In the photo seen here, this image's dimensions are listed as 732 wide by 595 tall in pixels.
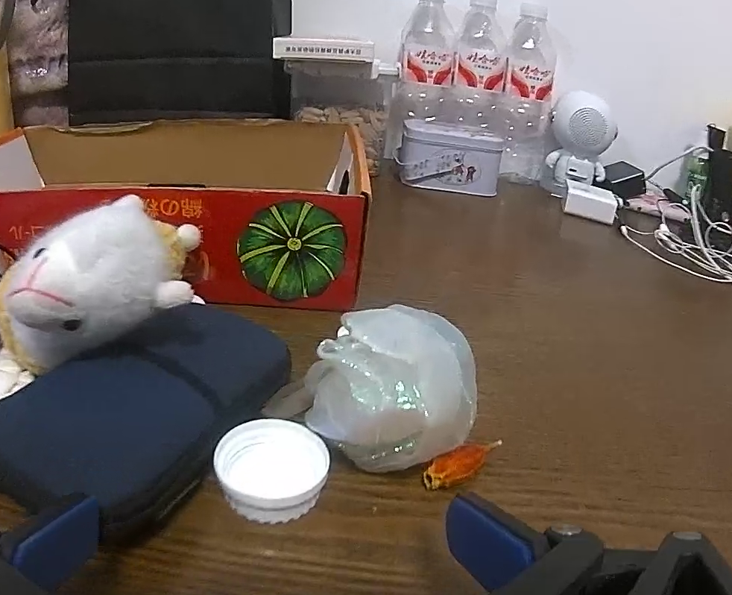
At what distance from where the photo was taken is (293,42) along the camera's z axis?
0.499 meters

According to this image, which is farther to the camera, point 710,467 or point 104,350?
point 710,467

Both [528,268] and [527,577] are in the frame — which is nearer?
[527,577]

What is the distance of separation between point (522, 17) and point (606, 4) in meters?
0.126

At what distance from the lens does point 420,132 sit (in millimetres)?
563

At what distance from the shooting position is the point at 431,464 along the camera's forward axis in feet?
0.699

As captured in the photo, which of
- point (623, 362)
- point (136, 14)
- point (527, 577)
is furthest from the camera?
point (136, 14)

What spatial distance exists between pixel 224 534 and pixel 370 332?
0.088 metres

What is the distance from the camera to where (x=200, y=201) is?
28.6cm

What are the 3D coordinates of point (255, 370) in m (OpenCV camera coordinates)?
(-0.045, 0.030, 0.223)

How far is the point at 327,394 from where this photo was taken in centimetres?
19.7

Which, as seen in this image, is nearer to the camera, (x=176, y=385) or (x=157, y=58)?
(x=176, y=385)

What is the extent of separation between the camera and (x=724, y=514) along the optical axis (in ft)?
0.682

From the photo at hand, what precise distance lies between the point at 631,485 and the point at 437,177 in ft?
1.363

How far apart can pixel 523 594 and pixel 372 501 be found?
13.6cm

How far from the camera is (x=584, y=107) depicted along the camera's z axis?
60.3 centimetres

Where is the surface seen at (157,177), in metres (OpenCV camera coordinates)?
(-0.199, -0.122, 0.511)

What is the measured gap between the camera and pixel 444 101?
62.7cm

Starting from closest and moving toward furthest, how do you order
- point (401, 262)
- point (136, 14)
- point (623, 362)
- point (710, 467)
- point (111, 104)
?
point (710, 467) → point (623, 362) → point (401, 262) → point (136, 14) → point (111, 104)

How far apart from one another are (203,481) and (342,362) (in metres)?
0.070

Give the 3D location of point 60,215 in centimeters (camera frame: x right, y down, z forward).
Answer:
(-17.6, -5.3, 28.8)

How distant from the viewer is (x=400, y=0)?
2.038 feet

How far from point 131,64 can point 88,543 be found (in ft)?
1.955
